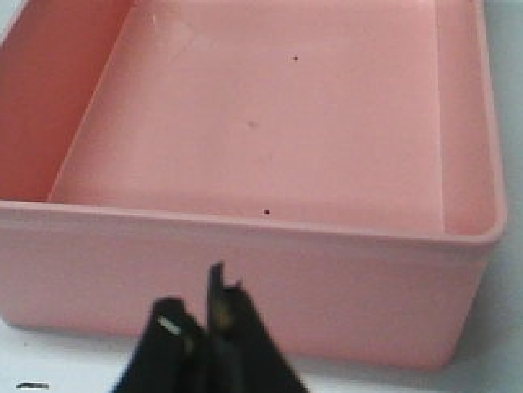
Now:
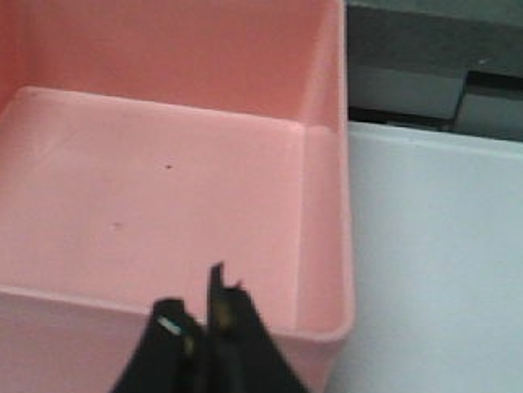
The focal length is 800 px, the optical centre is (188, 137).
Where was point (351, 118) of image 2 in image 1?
out of view
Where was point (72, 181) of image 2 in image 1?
[201, 85]
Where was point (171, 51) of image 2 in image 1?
out of view
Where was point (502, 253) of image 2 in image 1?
out of view
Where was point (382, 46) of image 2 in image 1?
out of view
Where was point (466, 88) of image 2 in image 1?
out of view
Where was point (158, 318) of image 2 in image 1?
on the gripper
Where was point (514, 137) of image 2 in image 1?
out of view
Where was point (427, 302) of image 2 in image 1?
out of view
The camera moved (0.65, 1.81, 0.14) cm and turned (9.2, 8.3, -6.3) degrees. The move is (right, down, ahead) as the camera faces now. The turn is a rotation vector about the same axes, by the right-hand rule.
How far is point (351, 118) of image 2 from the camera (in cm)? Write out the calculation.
In image 1: out of view, so can't triangulate
Depth ≈ 62.5 cm
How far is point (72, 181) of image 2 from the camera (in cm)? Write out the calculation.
In image 1: (201, 85)
Lens distortion: small
Corrected for the turn = (201, 85) rotated by (-9.2, -8.3, 6.3) degrees = (83, 209)
Disparity in y = 209 - 181 = 28 px
Pixels from centre = 209 - 137 = 72 px
Depth = (focal length · move down - pixels from centre · move ahead) / disparity = (800 · 1.81 - 72 · 0.14) / 28 = (1448 - 10.08) / 28 = 1437.92 / 28 = 51.4 cm
